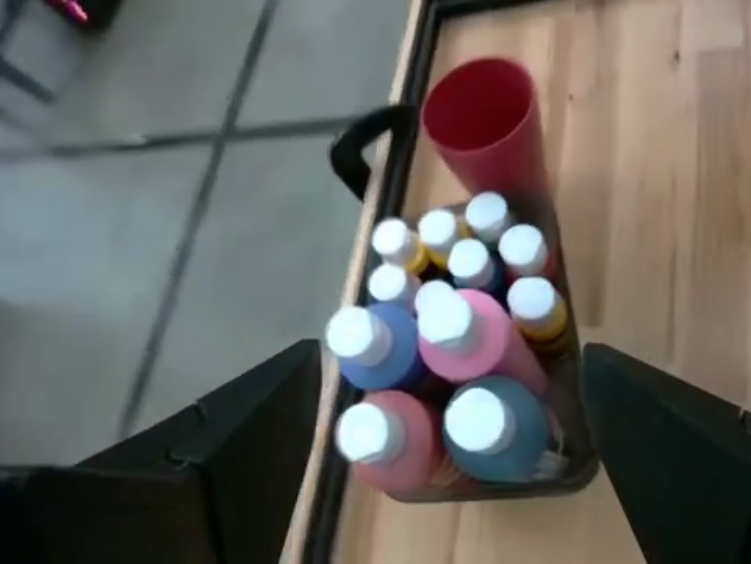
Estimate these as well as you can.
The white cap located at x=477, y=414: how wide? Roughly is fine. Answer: 29 mm
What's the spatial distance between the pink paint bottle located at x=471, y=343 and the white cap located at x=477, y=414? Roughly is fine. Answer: 36 mm
